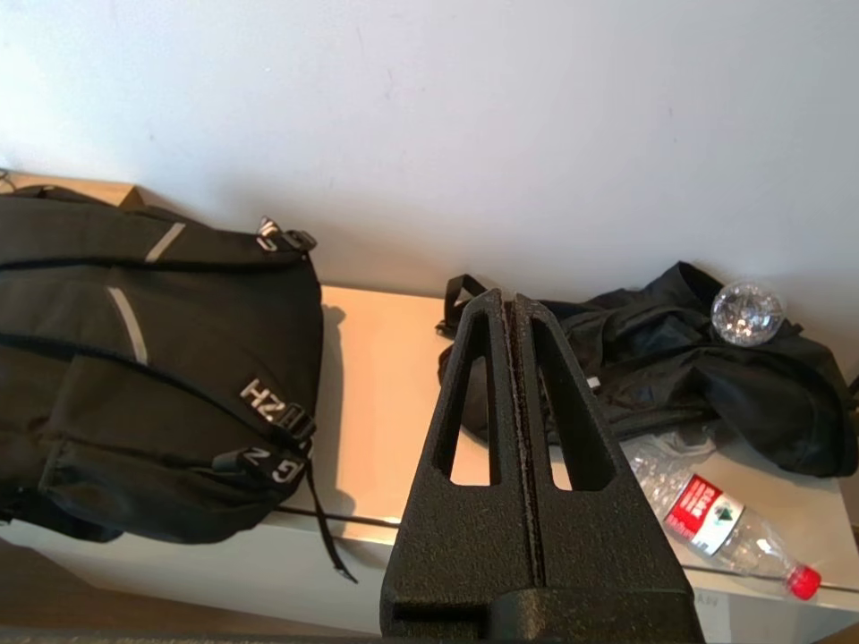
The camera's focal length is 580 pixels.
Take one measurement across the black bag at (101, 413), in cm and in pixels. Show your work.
Actual span ≈ 34.0 cm
Opposite edges: (99, 540), (106, 205)
Span in the image = √((106 − 99)² + (540 − 205)²) = 335 px
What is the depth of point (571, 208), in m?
0.690
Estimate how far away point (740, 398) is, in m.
0.603
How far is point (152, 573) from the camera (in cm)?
91.6
